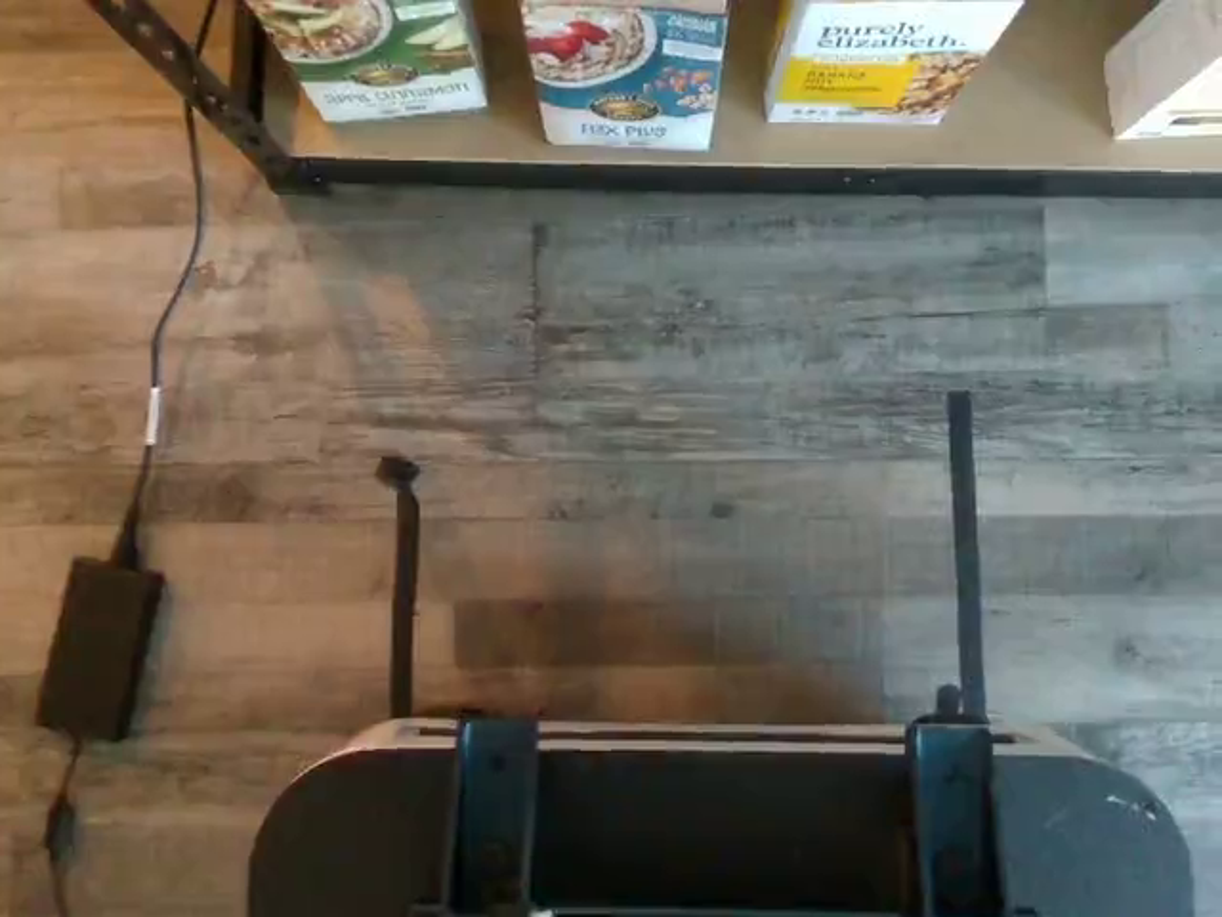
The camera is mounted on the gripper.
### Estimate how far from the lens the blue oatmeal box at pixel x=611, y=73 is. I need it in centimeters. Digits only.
76.0

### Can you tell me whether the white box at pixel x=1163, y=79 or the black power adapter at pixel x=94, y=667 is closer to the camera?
white box

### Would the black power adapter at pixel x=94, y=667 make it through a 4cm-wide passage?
No

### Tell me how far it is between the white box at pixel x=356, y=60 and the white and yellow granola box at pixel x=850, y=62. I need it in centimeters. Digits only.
33.1

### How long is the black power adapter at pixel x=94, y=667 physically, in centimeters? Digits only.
14.7

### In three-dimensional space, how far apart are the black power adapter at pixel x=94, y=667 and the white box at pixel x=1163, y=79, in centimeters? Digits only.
92.1

